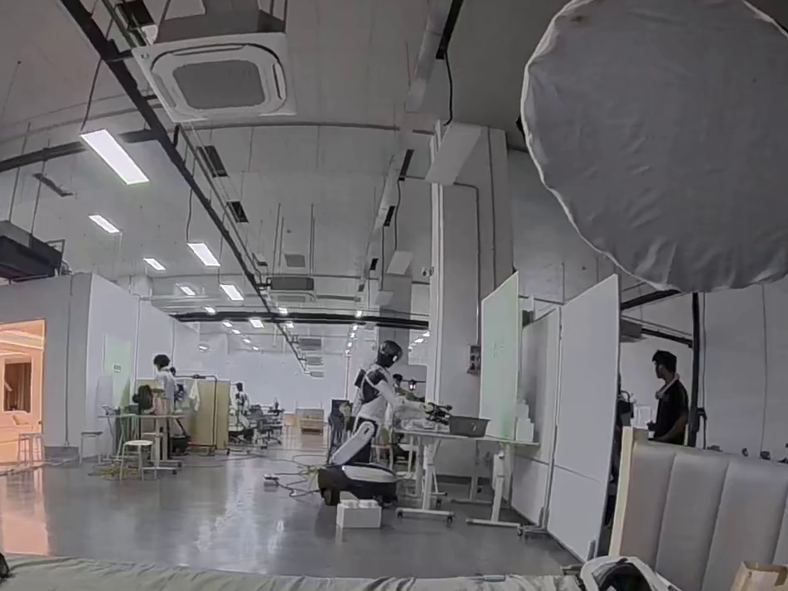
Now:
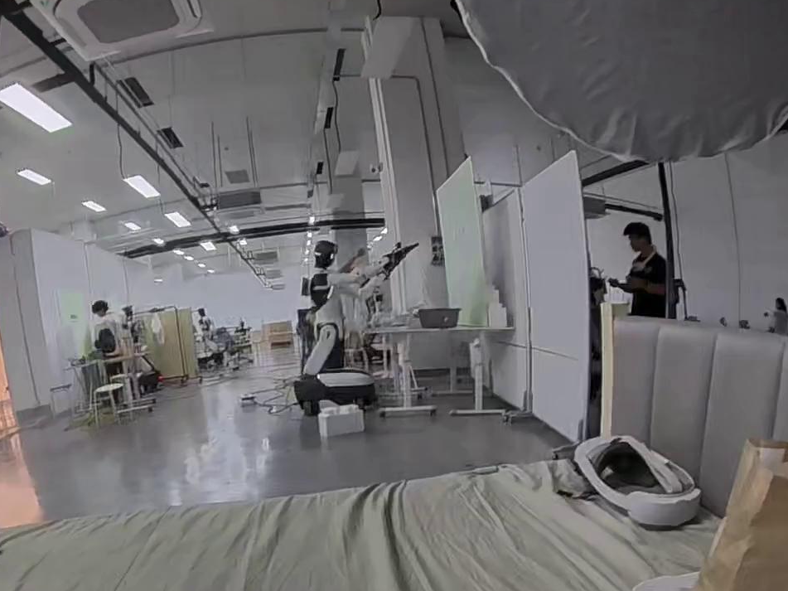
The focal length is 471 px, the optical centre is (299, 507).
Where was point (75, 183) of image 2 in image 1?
[141, 238]
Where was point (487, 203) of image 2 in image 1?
[528, 318]
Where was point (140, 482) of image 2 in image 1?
[152, 540]
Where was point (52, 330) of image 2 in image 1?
[94, 375]
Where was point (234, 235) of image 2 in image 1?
[282, 317]
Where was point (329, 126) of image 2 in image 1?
[388, 224]
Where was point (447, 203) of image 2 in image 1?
[491, 314]
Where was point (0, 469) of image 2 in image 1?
[17, 499]
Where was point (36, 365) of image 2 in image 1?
[73, 406]
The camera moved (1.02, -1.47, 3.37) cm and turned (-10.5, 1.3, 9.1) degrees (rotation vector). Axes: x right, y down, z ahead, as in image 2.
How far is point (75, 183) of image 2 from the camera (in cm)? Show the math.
Same point in image 1: (141, 238)
Lens distortion: too large to triangulate
Estimated depth ≈ 565.8 cm
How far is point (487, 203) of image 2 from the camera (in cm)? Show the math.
Same point in image 1: (528, 318)
Lens distortion: too large to triangulate
Estimated depth ≈ 336.3 cm
